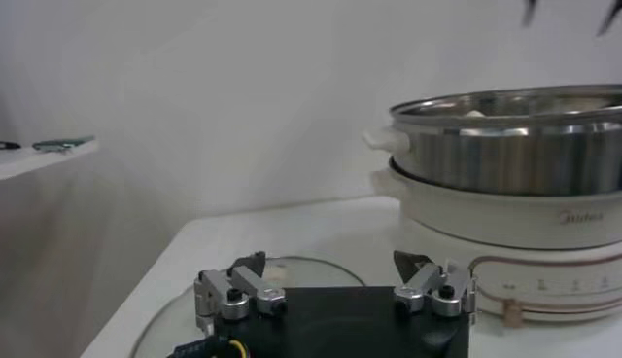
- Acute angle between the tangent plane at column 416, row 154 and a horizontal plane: 87°
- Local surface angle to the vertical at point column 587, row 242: 4°
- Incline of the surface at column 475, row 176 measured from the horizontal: 89°
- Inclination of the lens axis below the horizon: 17°
